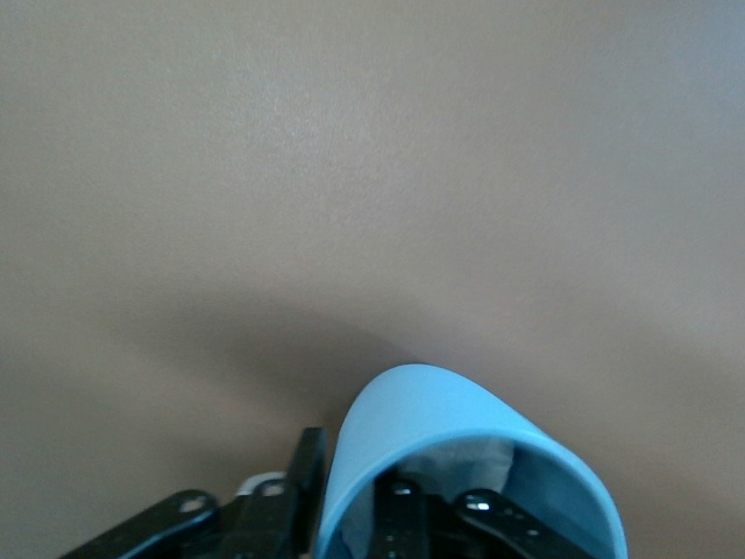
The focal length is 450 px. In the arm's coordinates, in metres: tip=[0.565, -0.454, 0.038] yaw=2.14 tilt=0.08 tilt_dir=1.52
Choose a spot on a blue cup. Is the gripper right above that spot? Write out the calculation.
Blue cup: at (414, 408)
Spot straight below the gripper: (347, 431)
Offset right in the image ≈ 0.023 m
Offset up in the image ≈ 0.022 m
Image right, in the arm's axes = (cos(yaw), sin(yaw)) = (cos(2.14), sin(2.14)) = (-0.539, 0.842)
Image up, in the arm's axes = (-sin(yaw), cos(yaw)) = (-0.842, -0.539)
Move = offset right × image right + offset up × image up = 0.023 × (-0.539, 0.842) + 0.022 × (-0.842, -0.539) = (-0.031, 0.008) m
Target = tip + move = (0.565, -0.454) + (-0.031, 0.008) = (0.534, -0.446) m
Distance to move = √((-0.031)² + 0.008²) = 0.032 m
Lined up (within 0.02 m)? 0.032 ≥ 0.02, so no
